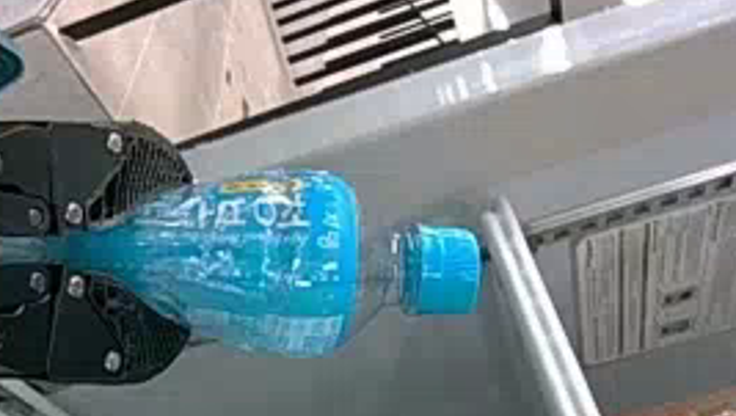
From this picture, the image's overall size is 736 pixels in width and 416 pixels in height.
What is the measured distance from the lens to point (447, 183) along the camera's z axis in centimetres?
28.7

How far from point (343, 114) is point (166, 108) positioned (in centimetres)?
120.7

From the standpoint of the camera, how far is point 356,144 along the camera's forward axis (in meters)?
0.271

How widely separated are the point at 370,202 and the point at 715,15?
16.9 centimetres

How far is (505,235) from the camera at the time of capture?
26.0 centimetres

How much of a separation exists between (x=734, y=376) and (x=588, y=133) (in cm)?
28.6

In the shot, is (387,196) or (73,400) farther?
(73,400)

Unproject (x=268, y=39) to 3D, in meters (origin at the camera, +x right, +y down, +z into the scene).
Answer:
(-0.558, -0.944, 3.445)

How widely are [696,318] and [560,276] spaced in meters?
0.119

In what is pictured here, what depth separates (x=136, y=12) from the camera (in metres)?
1.071

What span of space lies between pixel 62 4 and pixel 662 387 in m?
1.064

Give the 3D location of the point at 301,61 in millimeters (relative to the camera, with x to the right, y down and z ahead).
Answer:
(-436, -960, 4029)

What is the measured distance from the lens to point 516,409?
0.436 metres

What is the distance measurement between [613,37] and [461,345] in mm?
203

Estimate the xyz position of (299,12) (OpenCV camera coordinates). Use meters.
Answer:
(-0.461, -1.309, 4.108)

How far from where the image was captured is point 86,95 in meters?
1.045

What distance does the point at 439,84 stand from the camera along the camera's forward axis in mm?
275

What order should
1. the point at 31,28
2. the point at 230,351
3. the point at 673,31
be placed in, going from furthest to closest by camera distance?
the point at 31,28 > the point at 230,351 > the point at 673,31

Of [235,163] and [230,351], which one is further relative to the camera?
[230,351]

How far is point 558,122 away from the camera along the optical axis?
273mm

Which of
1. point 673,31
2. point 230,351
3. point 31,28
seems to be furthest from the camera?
point 31,28

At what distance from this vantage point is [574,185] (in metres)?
0.297
